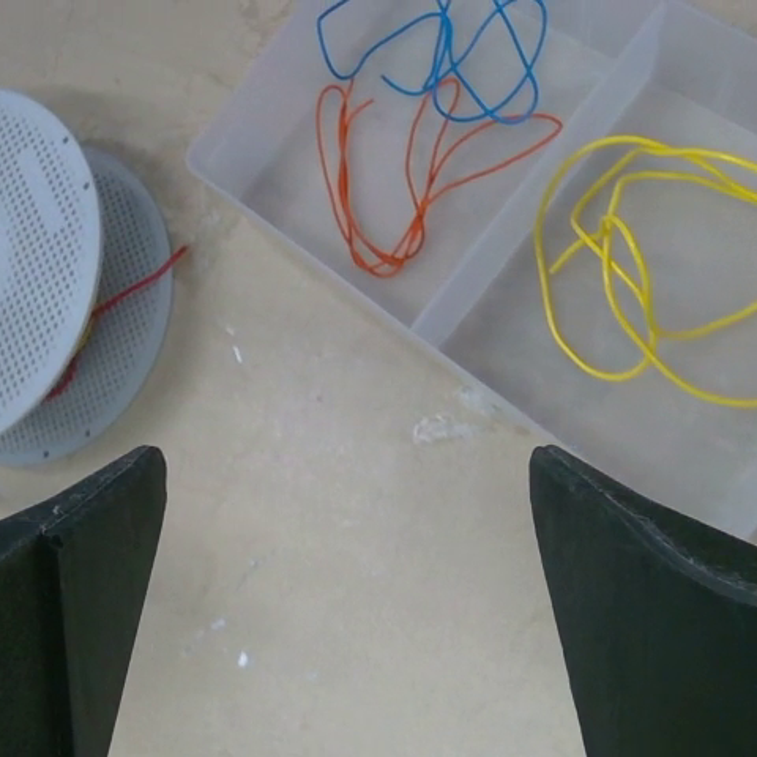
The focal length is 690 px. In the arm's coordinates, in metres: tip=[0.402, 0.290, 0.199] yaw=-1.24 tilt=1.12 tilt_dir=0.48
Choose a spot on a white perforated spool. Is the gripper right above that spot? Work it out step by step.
White perforated spool: at (125, 343)
Spot straight below the gripper: (468, 496)
Offset right in the picture ≈ -0.188 m
Offset up in the picture ≈ 0.088 m
Picture right, in the arm's axes = (cos(yaw), sin(yaw)) = (cos(-1.24), sin(-1.24)) = (0.325, -0.946)
Picture up, in the arm's axes = (-sin(yaw), cos(yaw)) = (0.946, 0.325)
Move = offset right · picture right + offset up · picture up = -0.188 · (0.325, -0.946) + 0.088 · (0.946, 0.325) = (0.022, 0.206) m
New position = tip + move = (0.402, 0.290) + (0.022, 0.206) = (0.424, 0.496) m
Length of the move = √(0.022² + 0.206²) = 0.207 m
Lined up (within 0.02 m)? 0.207 ≥ 0.02, so no
